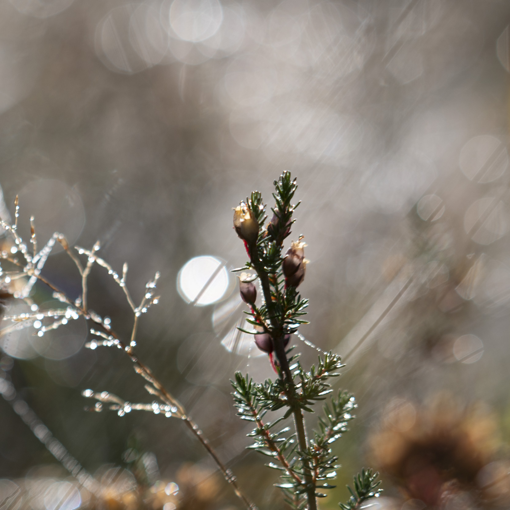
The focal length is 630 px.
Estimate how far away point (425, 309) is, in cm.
19.2
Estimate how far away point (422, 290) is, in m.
0.195
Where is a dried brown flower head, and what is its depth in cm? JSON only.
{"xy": [435, 448], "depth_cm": 14.2}
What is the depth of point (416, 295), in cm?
19.4
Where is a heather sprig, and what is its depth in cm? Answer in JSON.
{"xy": [286, 365], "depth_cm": 8.5}
